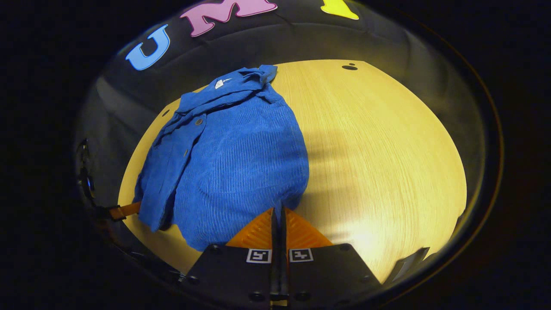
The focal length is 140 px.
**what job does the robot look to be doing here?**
It looks like it's handling or folding a garment laid on a table.

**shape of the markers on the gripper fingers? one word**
Square

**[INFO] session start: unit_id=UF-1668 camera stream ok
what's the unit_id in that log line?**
The unit_id is UF-1668.

**Length of the straight line joining the surface at (241,161) and the table at (379,146)?**
Approximately 7.8 inches

**Tell me if the table at (379,146) is farther away than the surface at (205,147).**
No

**Camera distance of the surface at (367,231)?**
Approximately 4.1 inches

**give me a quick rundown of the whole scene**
Fisheye view of a light wood tabletop with a blue ribbed garment bunched on the left side. A black gripper with orange finger pads comes in from the bottom, and large colored letters show on a dark surface at the top. The surroundings are mostly black.

**Looking at this photo, what's the depth of the surface at (336,168)?**
Approximately 6.2 inches

